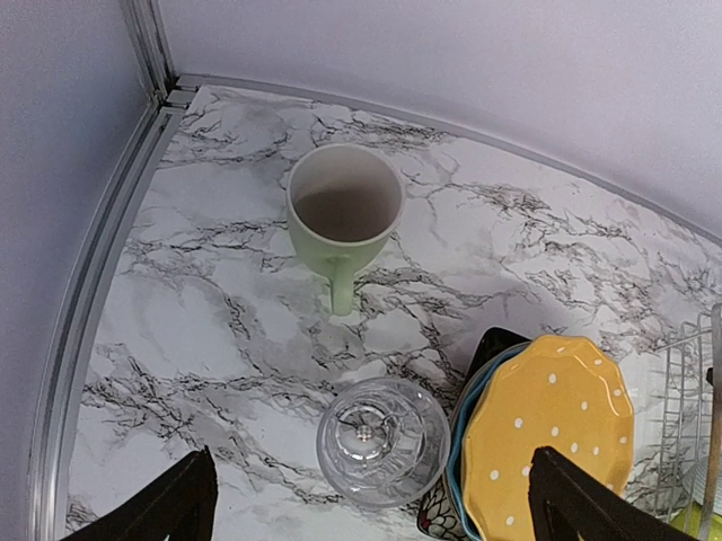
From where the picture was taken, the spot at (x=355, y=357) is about 318 mm away.
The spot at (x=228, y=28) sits 340 mm from the camera.
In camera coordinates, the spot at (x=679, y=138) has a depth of 353 mm.
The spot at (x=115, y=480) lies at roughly 245 mm from the camera.
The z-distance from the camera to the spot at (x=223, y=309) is 311 mm.
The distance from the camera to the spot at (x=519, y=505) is 244 mm.
